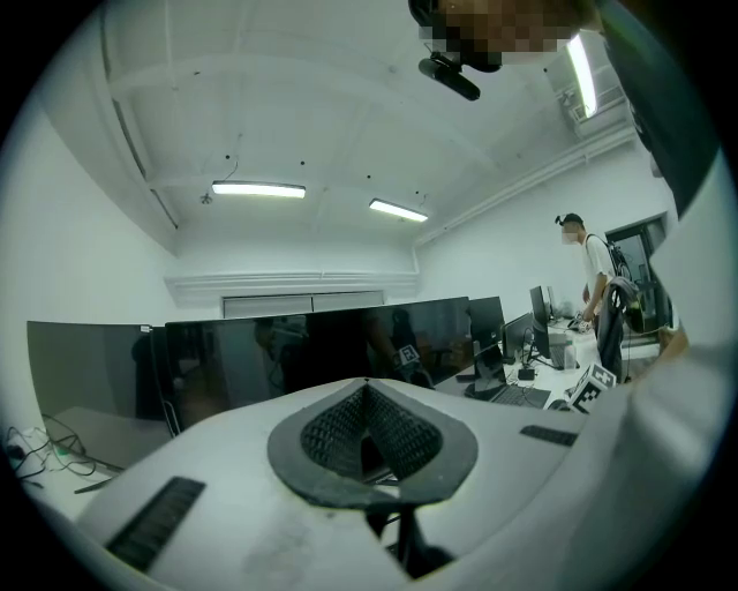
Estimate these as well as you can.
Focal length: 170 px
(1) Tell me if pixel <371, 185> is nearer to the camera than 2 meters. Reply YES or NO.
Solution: NO
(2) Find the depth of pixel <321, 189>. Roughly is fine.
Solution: 2.6 meters
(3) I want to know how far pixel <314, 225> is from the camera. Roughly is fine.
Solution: 3.2 meters
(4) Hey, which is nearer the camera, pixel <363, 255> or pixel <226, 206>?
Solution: Pixel <226, 206>
